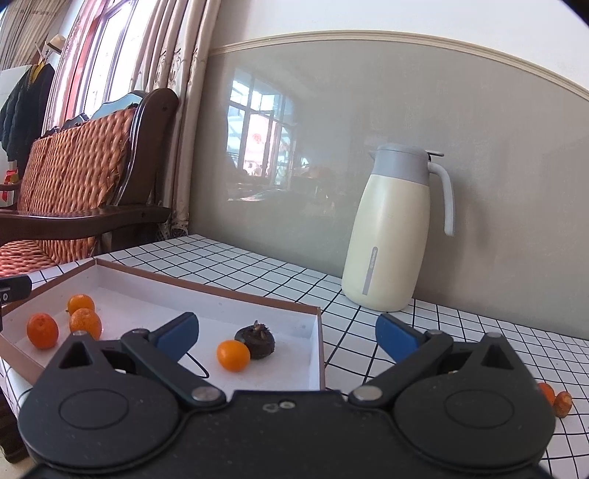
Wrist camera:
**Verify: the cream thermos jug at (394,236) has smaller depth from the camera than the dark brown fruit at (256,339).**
no

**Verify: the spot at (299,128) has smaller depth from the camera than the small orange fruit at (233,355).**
no

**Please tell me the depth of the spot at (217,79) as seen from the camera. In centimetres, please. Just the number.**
67.9

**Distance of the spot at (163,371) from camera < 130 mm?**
yes

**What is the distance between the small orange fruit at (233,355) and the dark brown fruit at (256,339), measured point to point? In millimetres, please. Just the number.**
35

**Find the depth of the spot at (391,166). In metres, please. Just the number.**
0.405

